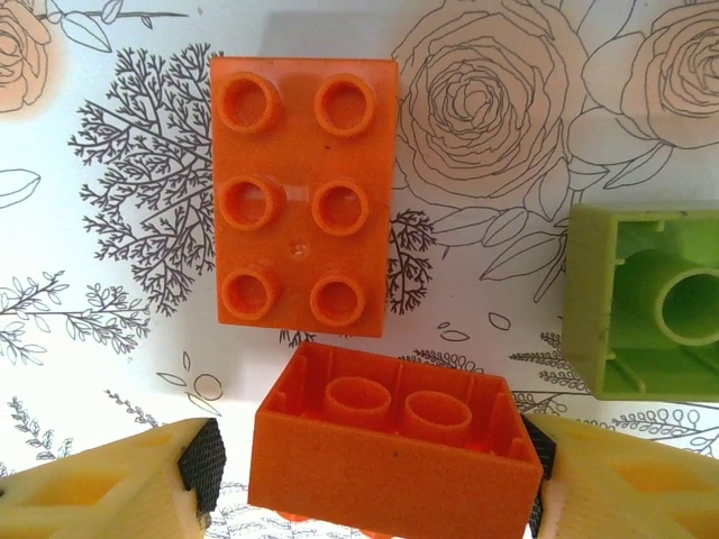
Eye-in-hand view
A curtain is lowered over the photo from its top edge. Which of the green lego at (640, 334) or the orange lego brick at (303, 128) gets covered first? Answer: the orange lego brick
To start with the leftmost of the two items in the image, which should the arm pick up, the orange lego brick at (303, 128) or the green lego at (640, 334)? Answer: the orange lego brick
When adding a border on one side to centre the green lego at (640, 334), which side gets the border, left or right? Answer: right
